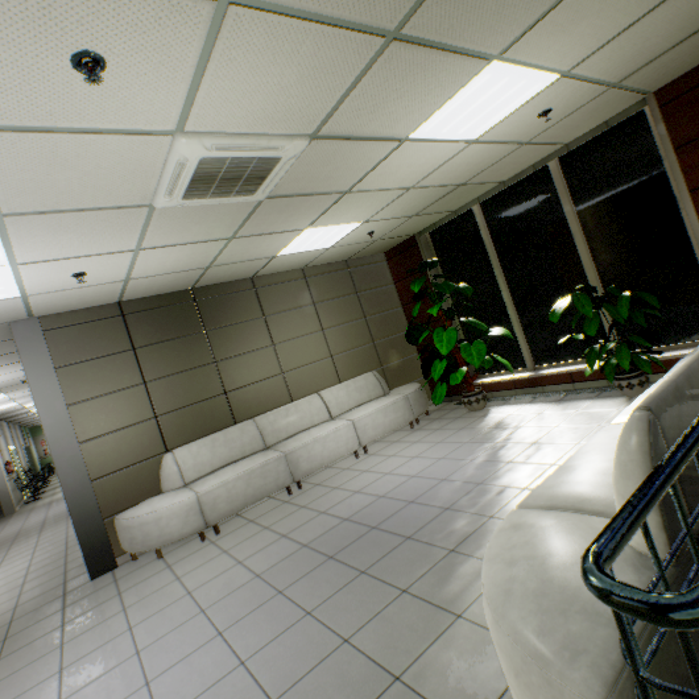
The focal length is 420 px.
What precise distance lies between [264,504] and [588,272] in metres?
5.50

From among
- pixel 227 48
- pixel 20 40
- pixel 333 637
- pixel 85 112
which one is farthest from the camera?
pixel 333 637

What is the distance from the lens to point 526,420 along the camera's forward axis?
5.62 m

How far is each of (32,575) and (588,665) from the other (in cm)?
771

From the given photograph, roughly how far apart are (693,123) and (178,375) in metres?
7.00

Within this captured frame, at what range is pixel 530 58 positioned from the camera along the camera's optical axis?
3.04 m

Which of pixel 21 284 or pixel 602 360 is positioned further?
pixel 602 360

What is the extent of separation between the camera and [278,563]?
397 cm

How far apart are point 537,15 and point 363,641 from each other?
4.00m

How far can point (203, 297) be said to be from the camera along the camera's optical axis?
258 inches

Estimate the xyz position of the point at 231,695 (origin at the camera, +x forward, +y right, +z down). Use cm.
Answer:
(253, -68, 199)

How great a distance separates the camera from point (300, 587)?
3.43m

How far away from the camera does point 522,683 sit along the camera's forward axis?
4.68 ft

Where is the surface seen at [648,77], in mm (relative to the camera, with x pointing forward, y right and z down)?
(4072, 3000, -2736)

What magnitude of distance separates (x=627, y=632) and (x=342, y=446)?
217 inches

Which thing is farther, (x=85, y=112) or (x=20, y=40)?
(x=85, y=112)

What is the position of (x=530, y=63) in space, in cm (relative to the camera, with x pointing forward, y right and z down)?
(314, 140, -220)

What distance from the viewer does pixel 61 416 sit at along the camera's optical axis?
5346mm

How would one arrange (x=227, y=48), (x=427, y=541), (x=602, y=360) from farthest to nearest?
1. (x=602, y=360)
2. (x=427, y=541)
3. (x=227, y=48)

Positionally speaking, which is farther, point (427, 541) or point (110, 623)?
point (110, 623)

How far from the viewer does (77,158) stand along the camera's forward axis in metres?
2.54

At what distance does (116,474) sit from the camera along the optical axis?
558 cm

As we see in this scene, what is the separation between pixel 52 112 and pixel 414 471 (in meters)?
4.64
